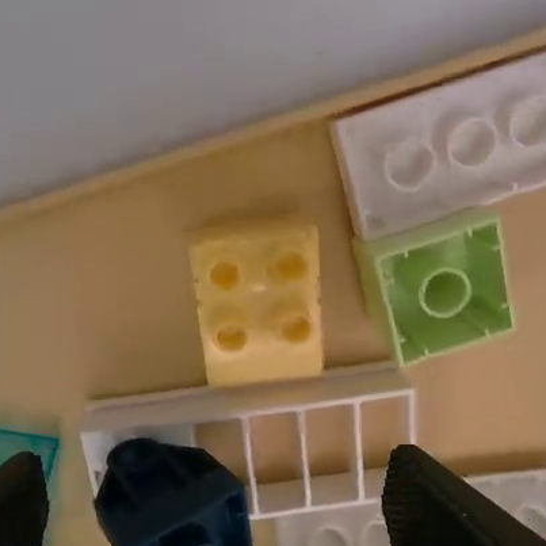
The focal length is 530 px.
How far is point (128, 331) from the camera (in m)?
0.160
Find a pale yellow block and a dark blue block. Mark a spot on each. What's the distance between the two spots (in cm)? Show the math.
Pale yellow block: at (260, 302), depth ≈ 13.8 cm
Dark blue block: at (183, 526), depth ≈ 12.8 cm
Offset in the image plane ≈ 5.7 cm
Depth offset = 13.8 - 12.8 = 1.0 cm
Total distance = √(offset in the image plane² + depth offset²) = √(5.7² + 1.0²) = 5.8 cm
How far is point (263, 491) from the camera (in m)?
0.173
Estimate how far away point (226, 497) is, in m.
0.130
